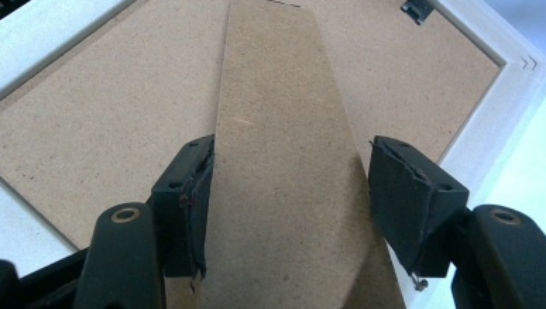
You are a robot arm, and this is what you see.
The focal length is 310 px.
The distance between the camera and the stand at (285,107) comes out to 10.3 cm.
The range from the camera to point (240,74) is 11.1 cm.
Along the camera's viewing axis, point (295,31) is 14.1 cm out.
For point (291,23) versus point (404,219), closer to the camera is point (404,219).
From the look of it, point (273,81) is 11.2 cm from the camera.
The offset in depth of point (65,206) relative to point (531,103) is -4.6 cm.
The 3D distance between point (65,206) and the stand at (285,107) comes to 10.9 cm.
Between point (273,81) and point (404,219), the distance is 6.5 cm.
